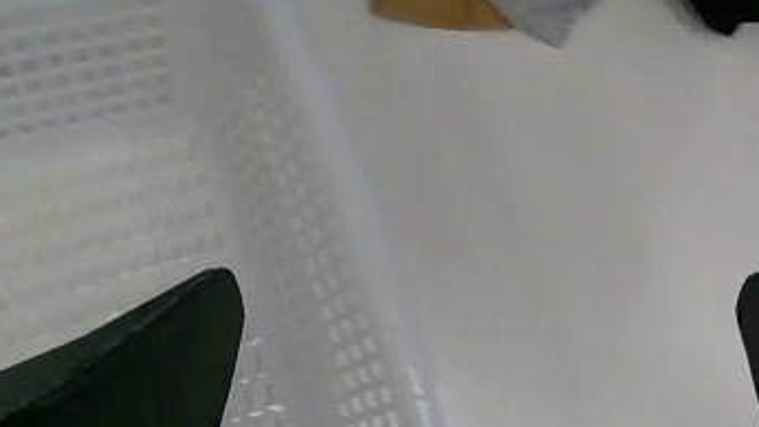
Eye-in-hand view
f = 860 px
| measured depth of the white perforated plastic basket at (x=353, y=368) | 35.7 cm |
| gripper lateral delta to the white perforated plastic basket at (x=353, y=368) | left: 6.3 cm |
